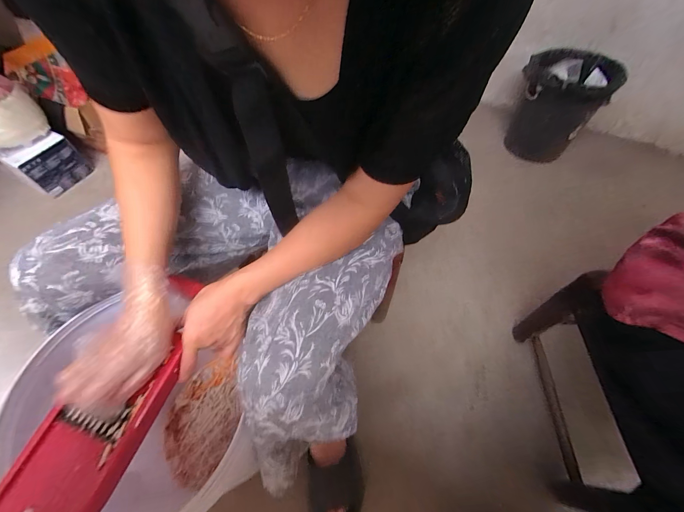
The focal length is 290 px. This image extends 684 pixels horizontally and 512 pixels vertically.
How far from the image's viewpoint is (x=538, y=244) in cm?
110.2

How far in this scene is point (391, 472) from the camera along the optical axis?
0.612 metres

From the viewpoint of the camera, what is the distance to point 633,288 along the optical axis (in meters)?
0.369

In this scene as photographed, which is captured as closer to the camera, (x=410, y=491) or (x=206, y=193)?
(x=206, y=193)

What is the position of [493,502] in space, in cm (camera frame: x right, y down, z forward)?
(27.4, 44.8, 52.9)

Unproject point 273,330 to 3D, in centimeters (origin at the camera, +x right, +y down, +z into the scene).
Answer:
(-7.4, 8.1, 31.5)

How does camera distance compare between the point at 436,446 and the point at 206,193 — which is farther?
the point at 436,446

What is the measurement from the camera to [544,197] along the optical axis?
4.019 feet

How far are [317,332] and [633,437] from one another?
1.504ft

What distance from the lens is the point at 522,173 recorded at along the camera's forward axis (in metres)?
1.067

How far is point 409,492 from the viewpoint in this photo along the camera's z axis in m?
0.576

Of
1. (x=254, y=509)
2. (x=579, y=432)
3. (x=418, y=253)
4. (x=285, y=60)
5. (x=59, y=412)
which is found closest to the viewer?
(x=285, y=60)

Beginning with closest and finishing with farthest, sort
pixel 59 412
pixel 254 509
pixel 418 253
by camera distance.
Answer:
pixel 59 412, pixel 254 509, pixel 418 253

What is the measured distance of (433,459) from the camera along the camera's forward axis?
22.88 inches

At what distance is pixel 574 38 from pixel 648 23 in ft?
0.569

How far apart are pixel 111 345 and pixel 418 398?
0.586 m

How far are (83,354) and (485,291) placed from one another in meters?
0.821

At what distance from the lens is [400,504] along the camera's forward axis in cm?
57.8

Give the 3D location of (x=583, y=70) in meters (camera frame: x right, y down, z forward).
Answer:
(0.763, -0.587, 0.920)

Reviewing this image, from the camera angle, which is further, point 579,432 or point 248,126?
point 579,432

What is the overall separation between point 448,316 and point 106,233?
2.422 ft

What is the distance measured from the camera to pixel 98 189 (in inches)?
40.16

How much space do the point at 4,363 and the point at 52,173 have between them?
58.3 centimetres
